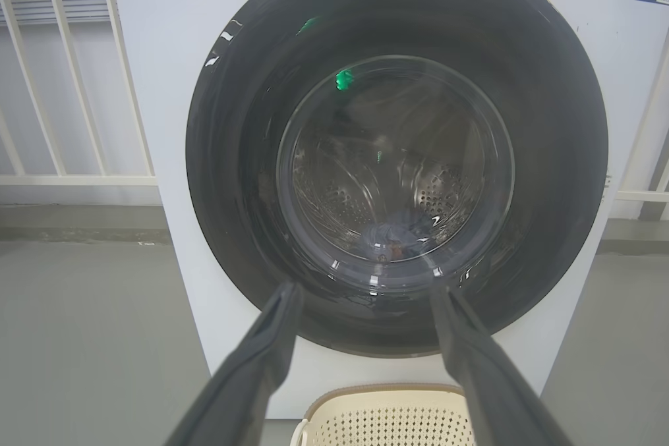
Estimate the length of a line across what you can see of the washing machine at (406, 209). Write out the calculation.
Actual size ≈ 56.4 cm
Edges: (165, 209), (608, 209)
Apparent size = 608 − 165 = 443 px
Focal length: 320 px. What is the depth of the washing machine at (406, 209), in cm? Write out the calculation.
Depth = focal length × actual size ÷ apparent size = 320 × 56.4 ÷ 443 = 40.7 cm
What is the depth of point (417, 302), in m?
0.437
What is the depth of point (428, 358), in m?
0.502
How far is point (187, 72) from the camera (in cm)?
33.2
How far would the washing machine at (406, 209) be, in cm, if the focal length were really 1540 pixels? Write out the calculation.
Depth = focal length × actual size ÷ apparent size = 1540 × 56.4 ÷ 443 = 196.1 cm
